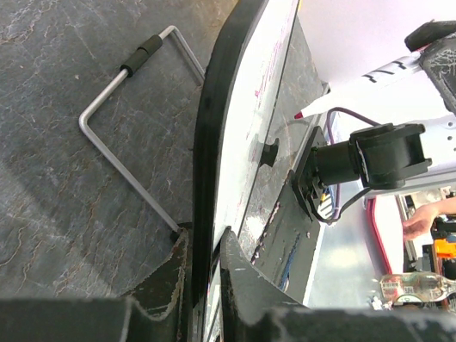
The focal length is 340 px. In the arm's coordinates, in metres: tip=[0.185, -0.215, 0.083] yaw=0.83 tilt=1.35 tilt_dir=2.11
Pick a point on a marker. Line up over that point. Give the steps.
Marker: pixel (406, 65)
Where the gripper would land: (98, 258)
Error right in the image ≈ 0.056 m
Error up in the image ≈ 0.087 m
Image right, in the arm's axes = (cos(yaw), sin(yaw)) = (cos(0.83), sin(0.83)) = (0.675, 0.738)
Image up, in the arm's axes = (-sin(yaw), cos(yaw)) = (-0.738, 0.675)
Move = error right × image right + error up × image up = 0.056 × (0.675, 0.738) + 0.087 × (-0.738, 0.675) = (-0.026, 0.100) m
Goal = tip + move = (0.185, -0.215) + (-0.026, 0.100) = (0.159, -0.115) m
Length of the move = √((-0.026)² + 0.100²) = 0.103 m
Lined up to begin with (within 0.02 m)? 0.103 ≥ 0.02, so no
